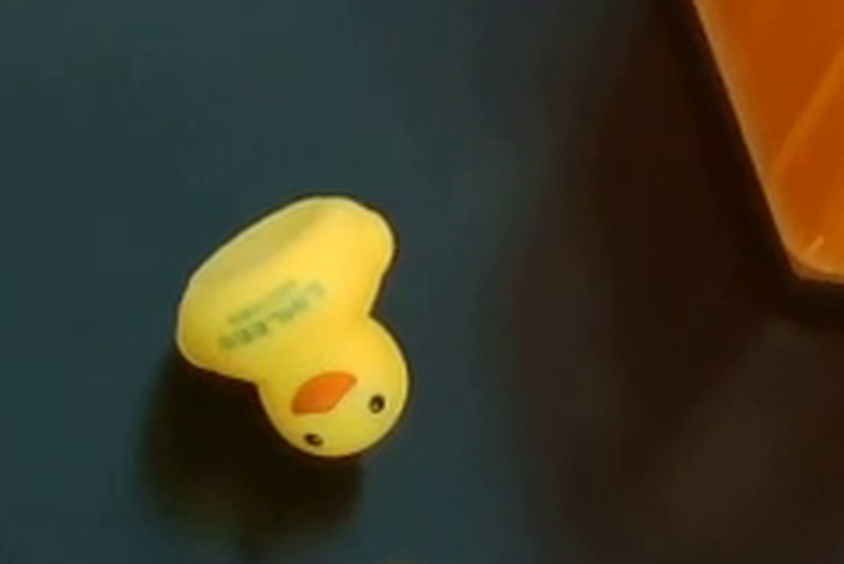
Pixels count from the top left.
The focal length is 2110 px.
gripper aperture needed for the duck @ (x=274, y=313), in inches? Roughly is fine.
2 inches.

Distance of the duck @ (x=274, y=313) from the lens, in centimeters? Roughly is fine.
42 centimeters.

